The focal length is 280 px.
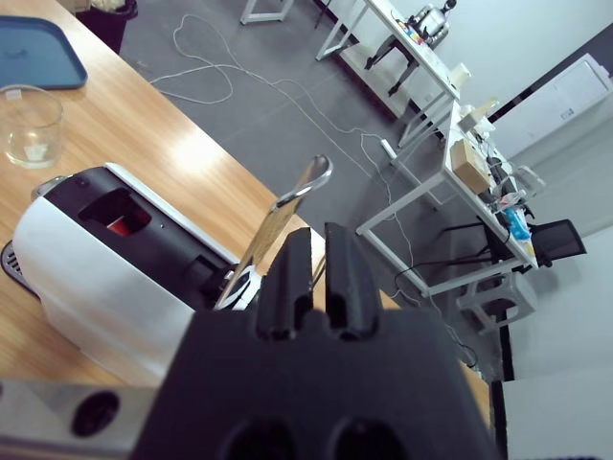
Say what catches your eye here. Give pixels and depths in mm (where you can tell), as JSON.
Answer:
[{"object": "machine", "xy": [97, 278], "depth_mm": 205}, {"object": "raised silver lever", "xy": [288, 205]}]

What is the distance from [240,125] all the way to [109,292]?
194.8 centimetres

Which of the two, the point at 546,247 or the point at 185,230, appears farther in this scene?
the point at 546,247

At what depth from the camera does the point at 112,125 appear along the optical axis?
0.475 metres

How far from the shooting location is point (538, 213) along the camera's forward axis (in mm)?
3361

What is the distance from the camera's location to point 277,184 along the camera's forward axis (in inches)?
73.46

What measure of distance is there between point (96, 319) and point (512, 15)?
16.077 feet

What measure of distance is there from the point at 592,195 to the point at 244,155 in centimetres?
349.9

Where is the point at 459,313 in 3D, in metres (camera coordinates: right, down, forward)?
(1.204, 0.579, 2.361)

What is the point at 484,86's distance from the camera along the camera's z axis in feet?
12.678

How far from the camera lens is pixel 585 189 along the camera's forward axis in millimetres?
3027

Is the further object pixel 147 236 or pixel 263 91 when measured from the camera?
pixel 263 91

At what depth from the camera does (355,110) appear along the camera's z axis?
10.157ft

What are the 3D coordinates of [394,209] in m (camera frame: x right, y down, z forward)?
(0.502, -0.219, 1.790)

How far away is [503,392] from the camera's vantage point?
6.960 feet

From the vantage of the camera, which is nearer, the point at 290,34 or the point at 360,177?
the point at 360,177

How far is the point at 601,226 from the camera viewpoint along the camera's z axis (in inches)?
100.98

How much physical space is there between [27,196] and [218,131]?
1584 millimetres
